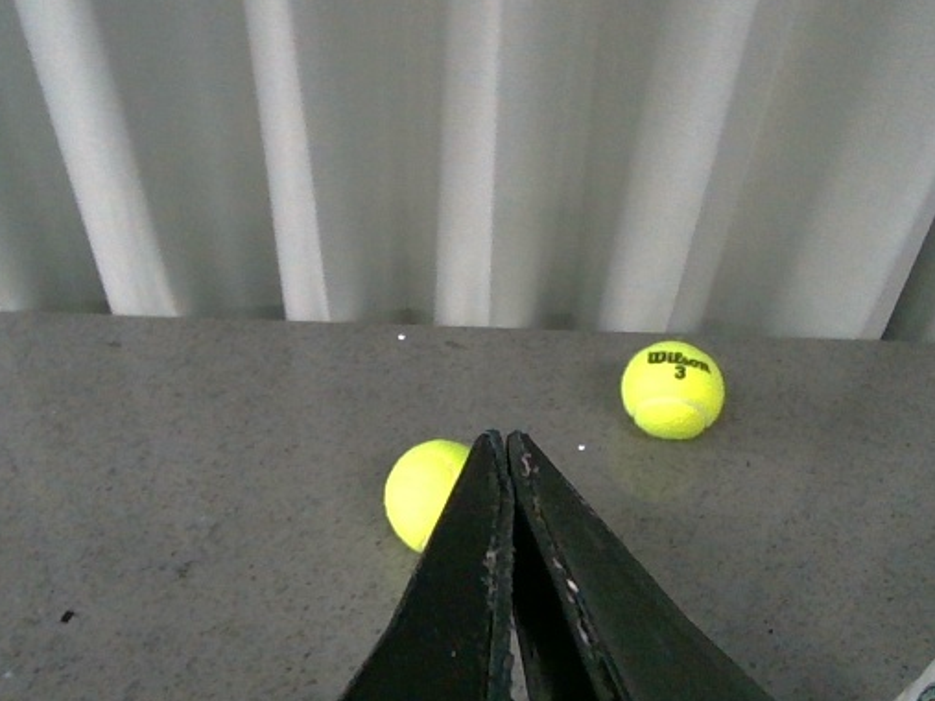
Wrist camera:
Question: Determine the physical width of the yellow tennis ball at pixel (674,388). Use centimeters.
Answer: ~6.8 cm

